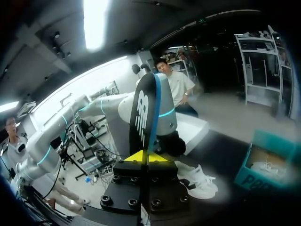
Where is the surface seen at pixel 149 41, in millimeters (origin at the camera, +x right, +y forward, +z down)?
(96, 3946, -3594)

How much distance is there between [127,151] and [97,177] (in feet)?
4.510

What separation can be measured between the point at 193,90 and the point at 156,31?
2908mm

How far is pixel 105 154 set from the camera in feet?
6.667

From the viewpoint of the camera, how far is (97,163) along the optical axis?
1.662 meters

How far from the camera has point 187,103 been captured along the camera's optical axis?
4.871 ft

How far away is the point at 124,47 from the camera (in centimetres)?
419.5

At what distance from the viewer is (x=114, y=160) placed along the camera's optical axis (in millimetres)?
1767

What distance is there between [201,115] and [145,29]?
4138 mm

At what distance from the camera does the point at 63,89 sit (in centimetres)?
340.2

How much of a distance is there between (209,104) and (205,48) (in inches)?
103.99

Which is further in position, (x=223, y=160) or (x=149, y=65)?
(x=149, y=65)

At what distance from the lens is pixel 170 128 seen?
0.309m

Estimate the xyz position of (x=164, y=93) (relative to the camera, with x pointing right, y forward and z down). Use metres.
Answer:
(0.046, 0.269, -0.057)

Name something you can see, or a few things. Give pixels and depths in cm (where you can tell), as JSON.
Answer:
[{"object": "insole", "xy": [144, 118]}, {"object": "shoe", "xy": [200, 179], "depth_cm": 30.3}]

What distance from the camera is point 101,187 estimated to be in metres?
1.275

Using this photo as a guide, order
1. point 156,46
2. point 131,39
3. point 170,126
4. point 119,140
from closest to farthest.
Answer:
point 170,126
point 119,140
point 131,39
point 156,46

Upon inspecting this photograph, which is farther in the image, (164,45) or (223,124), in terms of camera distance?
(164,45)
